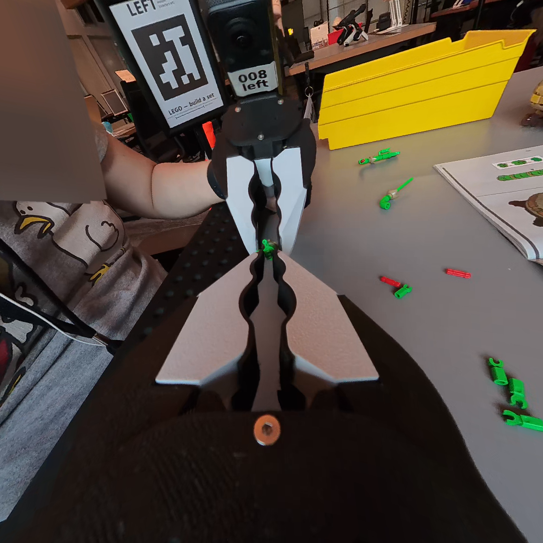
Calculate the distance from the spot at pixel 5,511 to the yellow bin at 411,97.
72.2 centimeters

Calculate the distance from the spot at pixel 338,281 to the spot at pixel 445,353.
9.5 centimeters

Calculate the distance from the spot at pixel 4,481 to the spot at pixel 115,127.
545.3 centimeters

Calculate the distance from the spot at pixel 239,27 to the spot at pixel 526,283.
27.0 centimeters

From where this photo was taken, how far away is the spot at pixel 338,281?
21.6 centimeters

